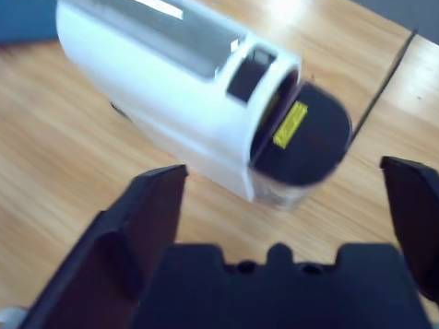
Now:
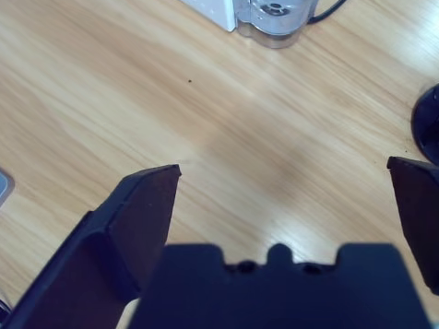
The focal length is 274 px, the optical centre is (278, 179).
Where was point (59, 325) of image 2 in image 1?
on the gripper
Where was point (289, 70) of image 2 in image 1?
[298, 227]
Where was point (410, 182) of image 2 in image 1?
on the gripper
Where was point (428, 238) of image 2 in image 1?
on the gripper
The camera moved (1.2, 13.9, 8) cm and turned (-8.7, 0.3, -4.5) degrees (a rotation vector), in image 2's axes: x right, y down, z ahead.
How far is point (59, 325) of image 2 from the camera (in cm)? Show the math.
Match in image 1: it moves with the camera, so can't triangulate
Depth by eye ~ 5.8 cm
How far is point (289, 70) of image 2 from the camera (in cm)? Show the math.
Match in image 1: (298, 227)
Lens distortion: small
With the camera's turn undone = (298, 227) rotated by (8.7, -0.3, 4.5) degrees = (294, 186)
Shift in y = 186 - 70 = 116 px
Pixels from centre = 186 - 179 = 7 px
Depth = (focal length * move down - pixels from centre * move ahead) / shift = (274 * 13.9 - 7 * 8) / 116 = (3808.6 - 56) / 116 = 3752.6 / 116 = 32.4 cm
